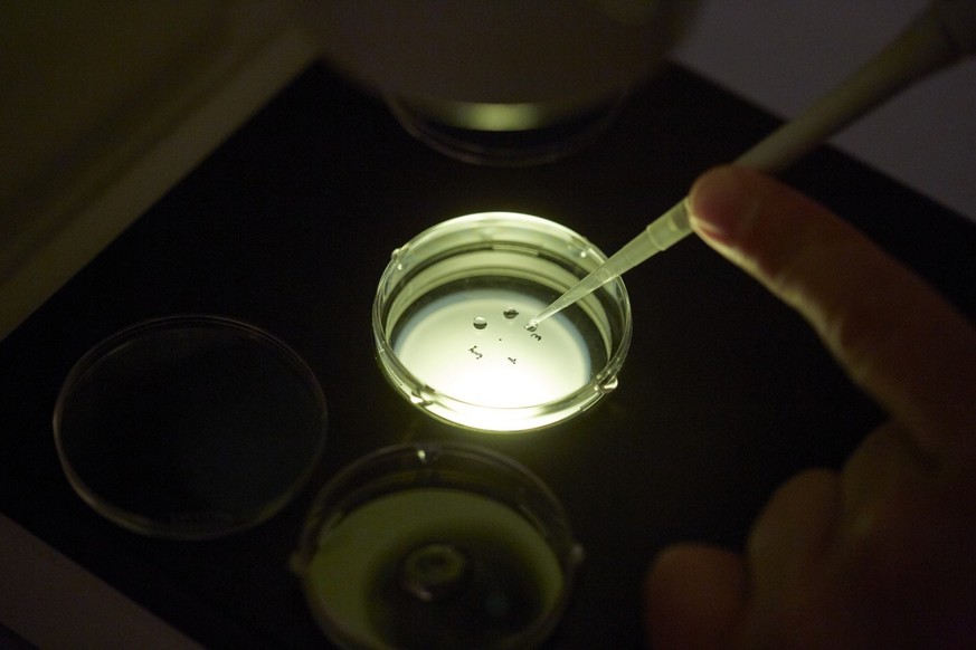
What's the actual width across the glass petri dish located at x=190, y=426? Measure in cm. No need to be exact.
6 centimetres
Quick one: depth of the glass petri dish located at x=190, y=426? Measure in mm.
327 millimetres
